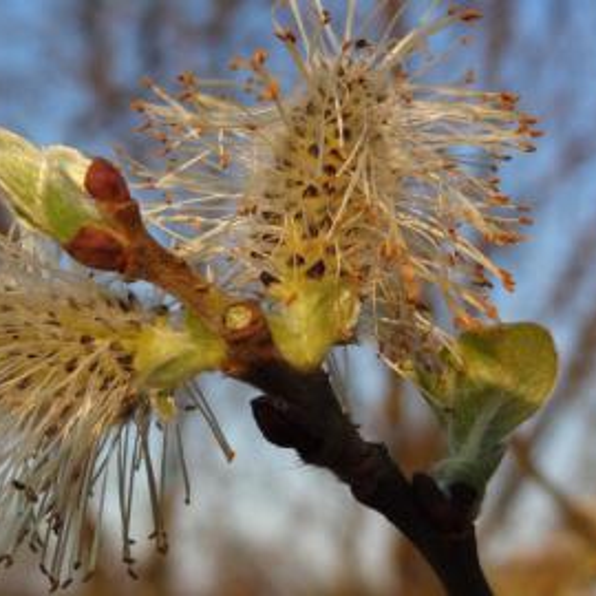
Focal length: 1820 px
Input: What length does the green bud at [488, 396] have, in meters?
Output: 0.012
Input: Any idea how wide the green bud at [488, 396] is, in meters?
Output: 0.008
